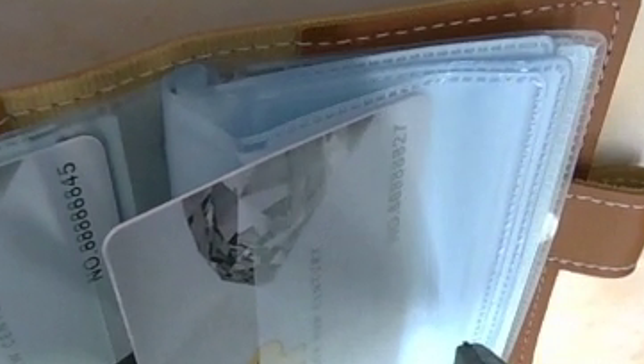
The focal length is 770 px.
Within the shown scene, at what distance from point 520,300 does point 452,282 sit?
18mm

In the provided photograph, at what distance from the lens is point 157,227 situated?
0.101 metres

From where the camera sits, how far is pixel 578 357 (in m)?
0.194

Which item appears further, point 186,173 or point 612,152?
point 612,152

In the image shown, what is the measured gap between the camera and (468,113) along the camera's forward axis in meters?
0.126

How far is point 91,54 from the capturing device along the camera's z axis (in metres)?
0.127

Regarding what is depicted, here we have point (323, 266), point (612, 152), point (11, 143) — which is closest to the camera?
point (11, 143)

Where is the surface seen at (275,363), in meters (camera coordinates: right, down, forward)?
(-0.008, 0.031, 0.130)

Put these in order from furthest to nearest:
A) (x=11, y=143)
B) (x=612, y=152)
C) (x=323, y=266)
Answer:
(x=612, y=152) > (x=323, y=266) > (x=11, y=143)

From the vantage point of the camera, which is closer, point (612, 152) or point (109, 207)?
point (109, 207)

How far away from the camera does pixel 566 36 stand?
0.128 m

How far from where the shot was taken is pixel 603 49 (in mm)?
133

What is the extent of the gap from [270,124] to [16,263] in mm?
43

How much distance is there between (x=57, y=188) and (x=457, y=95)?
0.063 meters

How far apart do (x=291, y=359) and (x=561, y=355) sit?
9.0 centimetres

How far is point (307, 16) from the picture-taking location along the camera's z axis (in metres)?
0.128

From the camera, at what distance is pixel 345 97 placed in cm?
12.0

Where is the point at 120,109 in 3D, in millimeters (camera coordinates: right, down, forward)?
(-30, -10, 114)

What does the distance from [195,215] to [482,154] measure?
0.172 feet

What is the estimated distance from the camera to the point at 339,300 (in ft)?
0.437

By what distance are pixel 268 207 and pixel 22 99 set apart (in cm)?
3.8

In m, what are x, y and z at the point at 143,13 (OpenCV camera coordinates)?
(-0.028, -0.026, 0.124)

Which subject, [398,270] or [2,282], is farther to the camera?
[398,270]
